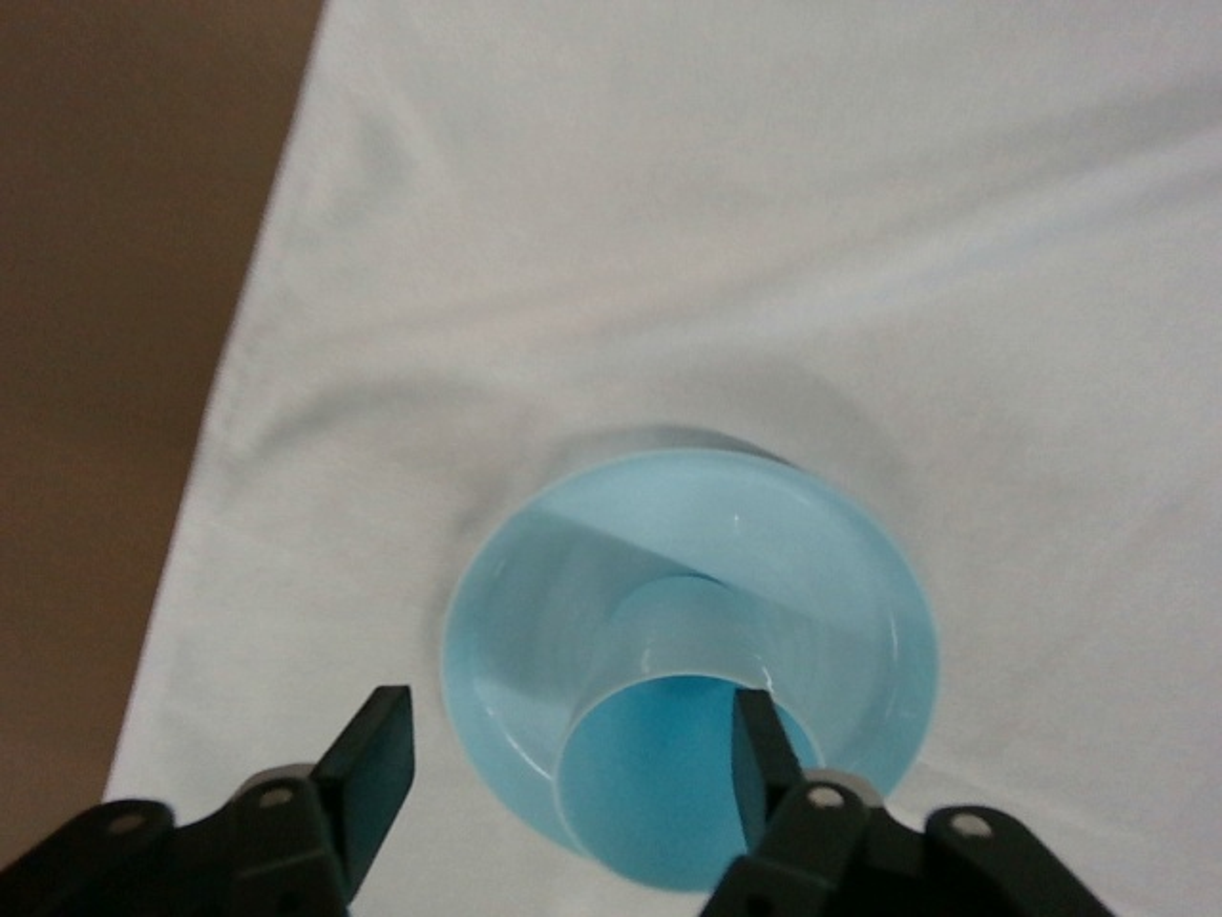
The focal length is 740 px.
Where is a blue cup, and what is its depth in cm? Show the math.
Position in the image: (663, 581)
Edges: (478, 769), (892, 544)
Apparent size = √((892 − 478)² + (769 − 544)²) = 471 px
Actual size ≈ 18.6 cm
Depth = focal length × actual size ÷ apparent size = 740 × 18.6 ÷ 471 = 29.2 cm
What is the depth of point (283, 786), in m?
0.115
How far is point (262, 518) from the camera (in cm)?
28.2
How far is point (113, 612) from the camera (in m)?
0.300
